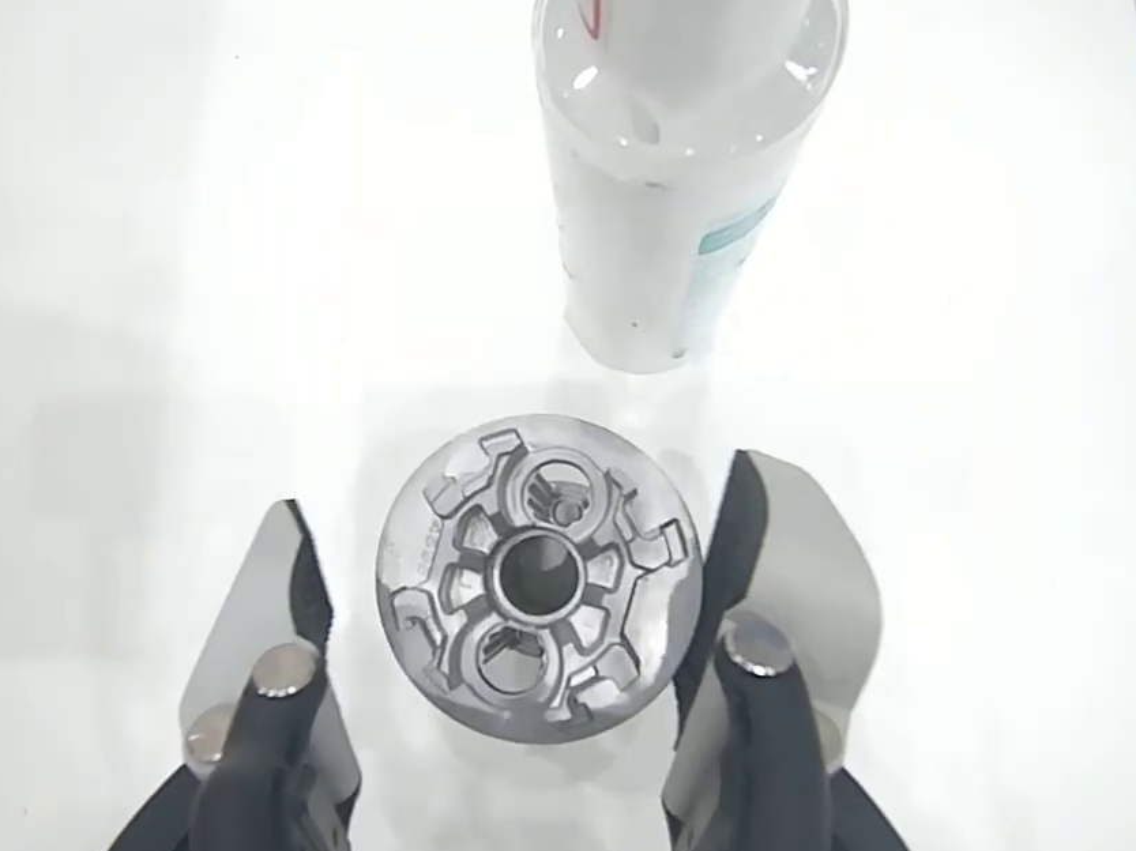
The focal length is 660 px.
**Determine whether the round grey cast-metal disc at column 537, row 556 is wider than 12 centimetres.
(A) Yes (B) No**
B

